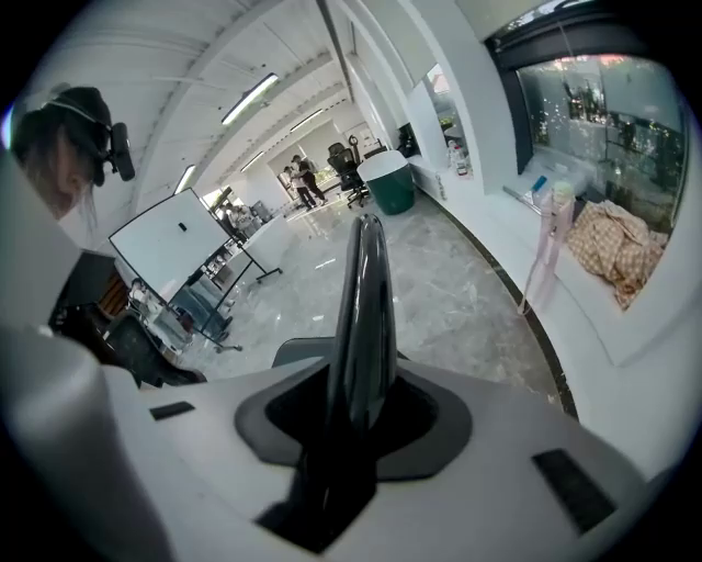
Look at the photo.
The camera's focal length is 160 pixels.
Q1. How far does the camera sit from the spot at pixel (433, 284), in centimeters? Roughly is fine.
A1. Approximately 100 cm.

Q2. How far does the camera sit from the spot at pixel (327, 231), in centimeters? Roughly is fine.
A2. Approximately 272 cm.

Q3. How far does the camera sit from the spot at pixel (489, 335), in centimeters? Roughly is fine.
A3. Approximately 63 cm.

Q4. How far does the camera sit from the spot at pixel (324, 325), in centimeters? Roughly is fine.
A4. Approximately 120 cm.

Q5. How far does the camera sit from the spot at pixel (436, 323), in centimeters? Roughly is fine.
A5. Approximately 82 cm.

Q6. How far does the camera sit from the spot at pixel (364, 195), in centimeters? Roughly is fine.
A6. Approximately 298 cm.

